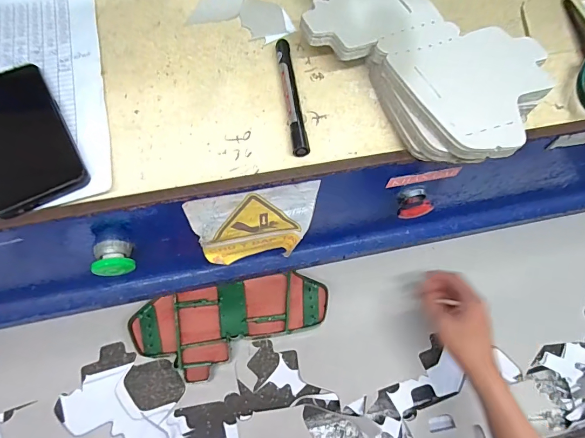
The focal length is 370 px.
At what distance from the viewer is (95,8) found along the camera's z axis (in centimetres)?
42.4

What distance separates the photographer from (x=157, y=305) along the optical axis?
0.57 m

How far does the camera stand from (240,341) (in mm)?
573

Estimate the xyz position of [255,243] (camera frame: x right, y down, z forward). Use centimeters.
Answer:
(-4.6, 3.0, 46.0)

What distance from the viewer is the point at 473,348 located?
451mm

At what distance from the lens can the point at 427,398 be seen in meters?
0.56

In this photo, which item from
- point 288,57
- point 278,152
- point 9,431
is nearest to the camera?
point 278,152

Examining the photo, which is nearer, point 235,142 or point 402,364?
point 235,142

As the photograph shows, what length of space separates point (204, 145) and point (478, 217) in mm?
401

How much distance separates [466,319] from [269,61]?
0.39m

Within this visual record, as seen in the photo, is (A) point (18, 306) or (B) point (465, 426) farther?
(B) point (465, 426)

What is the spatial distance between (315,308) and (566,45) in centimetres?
46.9

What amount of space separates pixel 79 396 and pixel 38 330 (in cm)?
12.2

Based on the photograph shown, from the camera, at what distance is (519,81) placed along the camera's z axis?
13.55 inches

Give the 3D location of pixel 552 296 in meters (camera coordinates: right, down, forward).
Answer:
(0.482, 0.144, 0.683)

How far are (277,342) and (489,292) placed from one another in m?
0.49

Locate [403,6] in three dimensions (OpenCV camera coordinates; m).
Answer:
(0.118, -0.225, 0.391)

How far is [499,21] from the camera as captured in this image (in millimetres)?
445

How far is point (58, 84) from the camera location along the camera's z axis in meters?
0.38

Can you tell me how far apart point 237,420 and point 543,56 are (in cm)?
57.4

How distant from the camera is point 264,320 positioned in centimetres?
56.2

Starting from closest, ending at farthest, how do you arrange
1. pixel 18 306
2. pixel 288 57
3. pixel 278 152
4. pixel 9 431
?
pixel 278 152
pixel 288 57
pixel 18 306
pixel 9 431

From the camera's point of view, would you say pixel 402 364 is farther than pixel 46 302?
Yes
